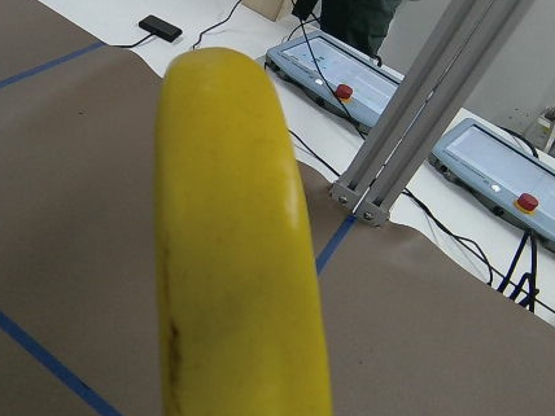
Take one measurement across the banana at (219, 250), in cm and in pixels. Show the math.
Physical size: about 3.4 cm
Endpoints: (156, 254), (310, 246)
Apparent size = sqrt((310 - 156)^2 + (254 - 246)^2) = 154 px
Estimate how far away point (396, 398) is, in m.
0.508
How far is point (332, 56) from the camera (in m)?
1.227
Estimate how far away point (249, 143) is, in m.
0.137
